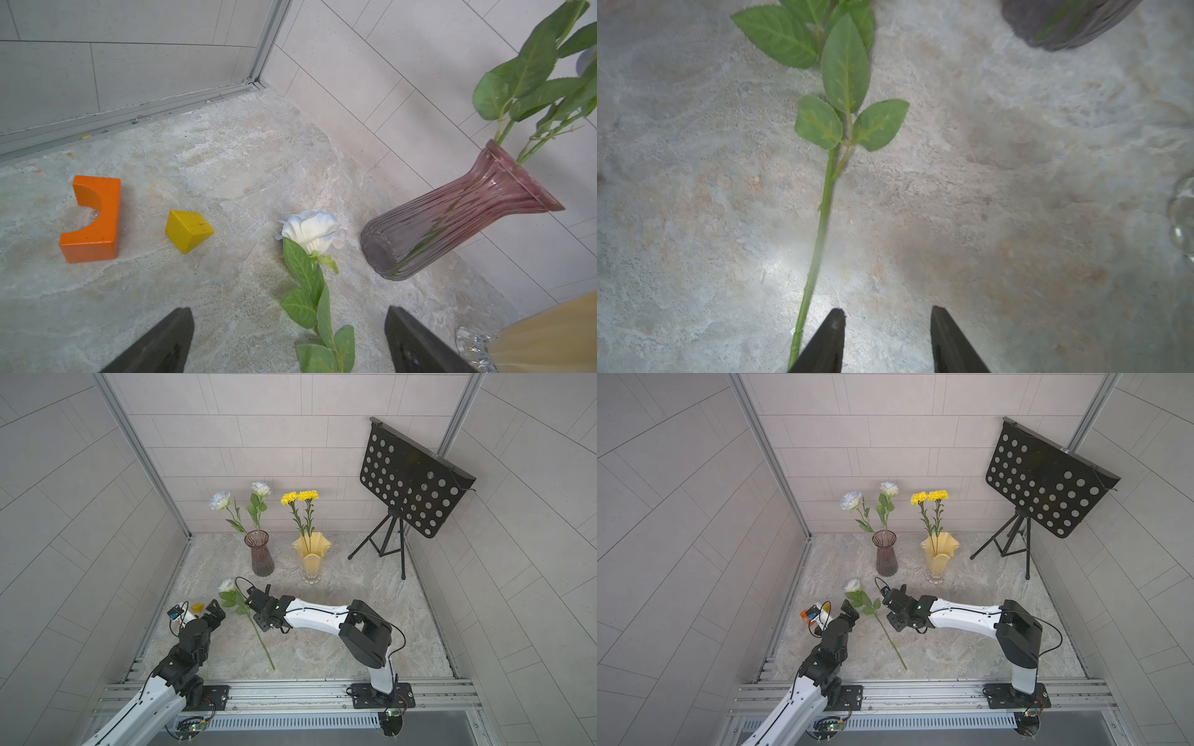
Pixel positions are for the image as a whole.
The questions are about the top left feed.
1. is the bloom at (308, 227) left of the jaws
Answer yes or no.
No.
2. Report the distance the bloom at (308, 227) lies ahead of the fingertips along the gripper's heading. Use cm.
About 13.5 cm.
